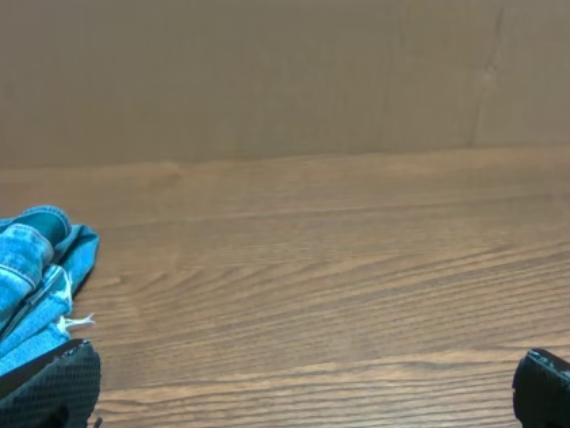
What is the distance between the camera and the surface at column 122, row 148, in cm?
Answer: about 58.9 centimeters
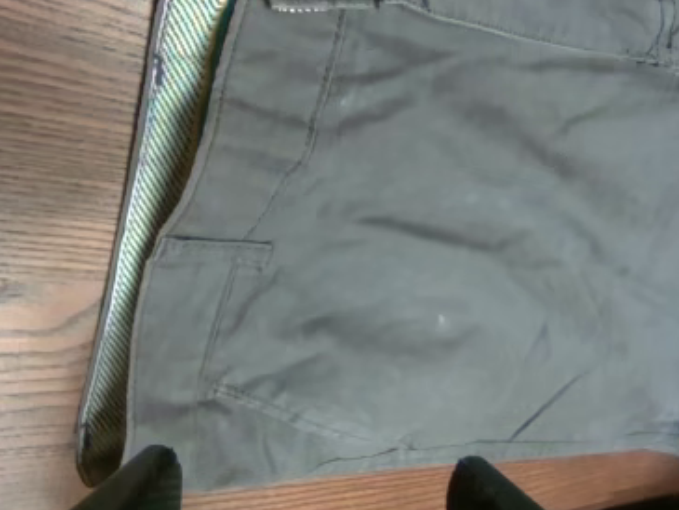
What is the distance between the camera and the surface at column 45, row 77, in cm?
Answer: about 19.0 centimeters
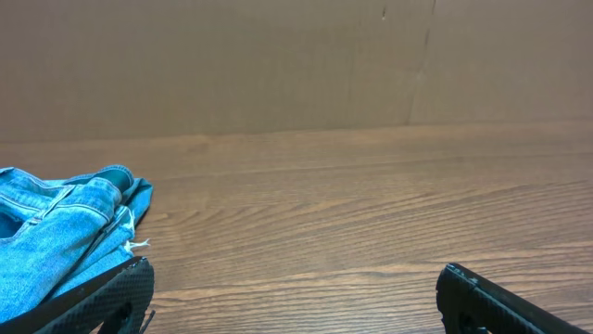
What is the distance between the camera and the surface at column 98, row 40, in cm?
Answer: about 48.6 centimeters
